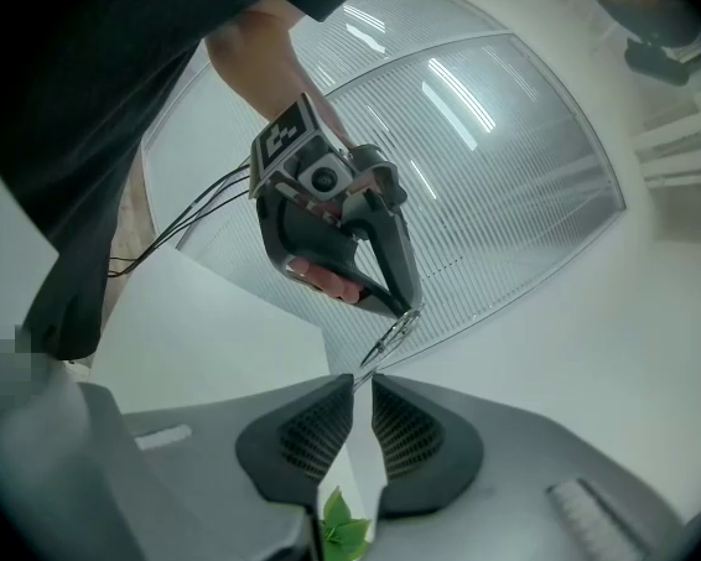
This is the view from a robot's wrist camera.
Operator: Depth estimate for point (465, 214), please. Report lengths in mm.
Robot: about 527 millimetres
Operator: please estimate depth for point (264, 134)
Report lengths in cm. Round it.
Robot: about 12 centimetres
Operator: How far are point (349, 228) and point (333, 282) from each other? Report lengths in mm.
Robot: about 62 millimetres
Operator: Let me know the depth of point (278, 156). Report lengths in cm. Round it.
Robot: about 11 centimetres
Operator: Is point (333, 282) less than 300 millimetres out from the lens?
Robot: yep
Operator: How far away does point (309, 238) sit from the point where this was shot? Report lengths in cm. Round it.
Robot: about 14 centimetres
